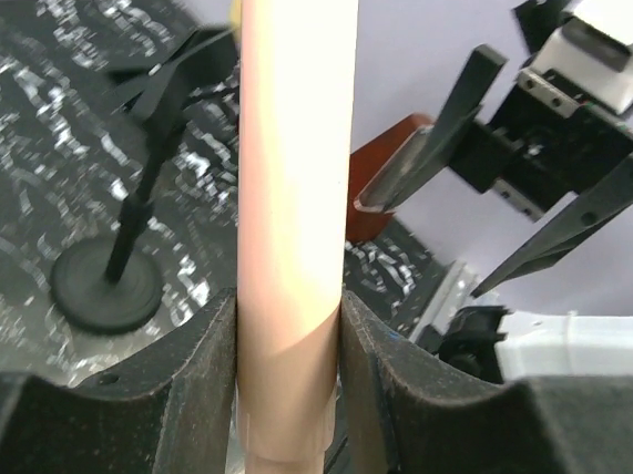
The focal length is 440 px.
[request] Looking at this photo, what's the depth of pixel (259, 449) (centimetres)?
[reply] 13.0
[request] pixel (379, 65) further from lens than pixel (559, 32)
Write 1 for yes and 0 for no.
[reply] 1
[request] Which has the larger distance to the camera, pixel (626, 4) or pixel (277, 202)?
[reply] pixel (626, 4)
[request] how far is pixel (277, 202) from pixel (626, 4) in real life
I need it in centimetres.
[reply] 22.3
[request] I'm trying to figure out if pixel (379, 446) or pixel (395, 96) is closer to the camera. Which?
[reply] pixel (379, 446)
